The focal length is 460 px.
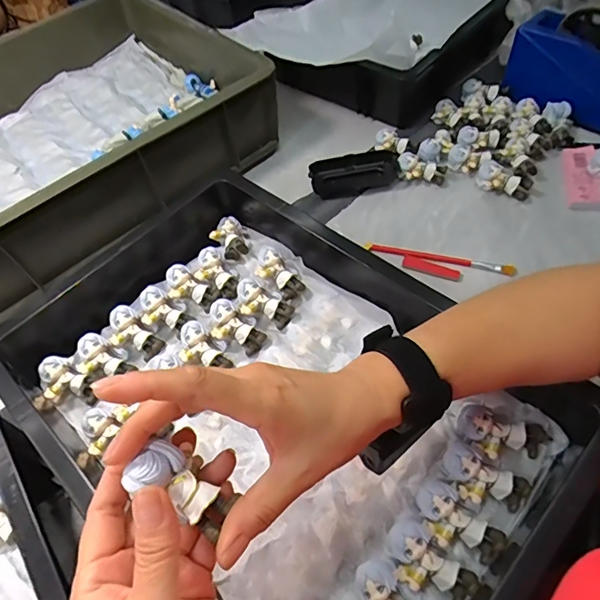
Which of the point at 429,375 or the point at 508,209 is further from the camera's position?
the point at 508,209

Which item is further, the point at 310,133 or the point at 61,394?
the point at 310,133

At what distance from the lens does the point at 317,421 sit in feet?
0.800

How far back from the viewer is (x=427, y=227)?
21.30 inches

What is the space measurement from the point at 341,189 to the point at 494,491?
0.386 m

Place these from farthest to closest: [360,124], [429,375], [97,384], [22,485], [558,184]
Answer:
[360,124] → [558,184] → [22,485] → [429,375] → [97,384]

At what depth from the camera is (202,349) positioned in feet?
1.431

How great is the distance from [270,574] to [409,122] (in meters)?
0.542

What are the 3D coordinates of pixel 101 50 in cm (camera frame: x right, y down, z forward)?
(-32.4, -40.8, 75.4)

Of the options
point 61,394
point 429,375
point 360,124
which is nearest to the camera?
point 429,375

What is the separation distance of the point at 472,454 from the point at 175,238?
380 millimetres

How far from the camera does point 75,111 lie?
27.38 inches

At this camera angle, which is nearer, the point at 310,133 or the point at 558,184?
the point at 558,184

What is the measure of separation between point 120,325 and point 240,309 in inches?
4.65

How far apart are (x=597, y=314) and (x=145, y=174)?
18.49 inches

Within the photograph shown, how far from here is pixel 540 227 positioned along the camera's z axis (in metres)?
0.501

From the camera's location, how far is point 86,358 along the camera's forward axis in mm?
436

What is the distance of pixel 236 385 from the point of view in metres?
0.229

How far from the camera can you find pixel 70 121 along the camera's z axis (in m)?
0.685

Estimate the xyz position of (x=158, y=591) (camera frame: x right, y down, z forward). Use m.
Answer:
(-0.060, 0.123, 0.195)

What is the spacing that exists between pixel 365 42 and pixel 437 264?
0.389m

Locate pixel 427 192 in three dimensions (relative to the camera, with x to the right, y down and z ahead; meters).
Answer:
(0.156, -0.131, 0.562)

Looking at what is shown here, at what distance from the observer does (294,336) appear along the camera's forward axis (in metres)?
0.455
